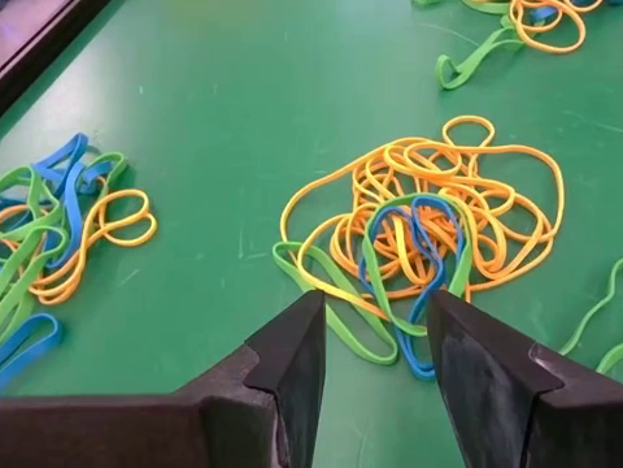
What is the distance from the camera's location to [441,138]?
9.42 inches

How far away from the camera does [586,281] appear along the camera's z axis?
0.574 ft

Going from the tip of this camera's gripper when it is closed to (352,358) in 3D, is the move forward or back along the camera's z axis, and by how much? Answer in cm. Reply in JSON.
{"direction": "forward", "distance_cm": 7.2}

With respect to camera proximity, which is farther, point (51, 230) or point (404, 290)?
point (51, 230)

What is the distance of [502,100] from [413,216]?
0.385 ft

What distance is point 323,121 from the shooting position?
271mm

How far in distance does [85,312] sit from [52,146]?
15.7 centimetres

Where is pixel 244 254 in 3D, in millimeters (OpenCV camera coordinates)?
(-35, 11, 225)

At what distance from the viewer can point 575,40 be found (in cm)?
26.0

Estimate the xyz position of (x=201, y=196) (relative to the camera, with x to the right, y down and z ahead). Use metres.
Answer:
(-0.065, -0.022, 0.257)

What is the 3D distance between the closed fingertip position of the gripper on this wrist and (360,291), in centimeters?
8.7

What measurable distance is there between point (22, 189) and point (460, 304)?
0.966 feet

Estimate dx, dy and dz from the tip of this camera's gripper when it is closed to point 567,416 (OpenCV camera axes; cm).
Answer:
(1.4, 0.2, -5.9)

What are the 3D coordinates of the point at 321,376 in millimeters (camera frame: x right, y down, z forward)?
(2, 32, 95)

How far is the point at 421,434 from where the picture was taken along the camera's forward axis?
6.20 inches

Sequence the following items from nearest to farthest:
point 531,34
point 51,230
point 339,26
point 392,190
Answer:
point 392,190, point 51,230, point 531,34, point 339,26

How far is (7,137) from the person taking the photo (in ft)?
1.115

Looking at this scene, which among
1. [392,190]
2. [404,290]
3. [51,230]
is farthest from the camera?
[51,230]

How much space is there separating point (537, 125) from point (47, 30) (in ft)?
1.390

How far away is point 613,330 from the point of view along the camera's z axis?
161 mm

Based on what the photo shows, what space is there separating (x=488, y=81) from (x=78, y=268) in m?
0.265

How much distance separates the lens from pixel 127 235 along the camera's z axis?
25.1 centimetres

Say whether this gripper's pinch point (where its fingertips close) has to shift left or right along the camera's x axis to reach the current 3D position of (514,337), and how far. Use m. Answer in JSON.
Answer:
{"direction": "right", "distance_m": 0.020}

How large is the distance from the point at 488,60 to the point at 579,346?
0.631ft

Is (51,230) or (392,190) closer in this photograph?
(392,190)

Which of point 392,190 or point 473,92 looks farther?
point 473,92

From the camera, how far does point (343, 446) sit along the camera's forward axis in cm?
16.2
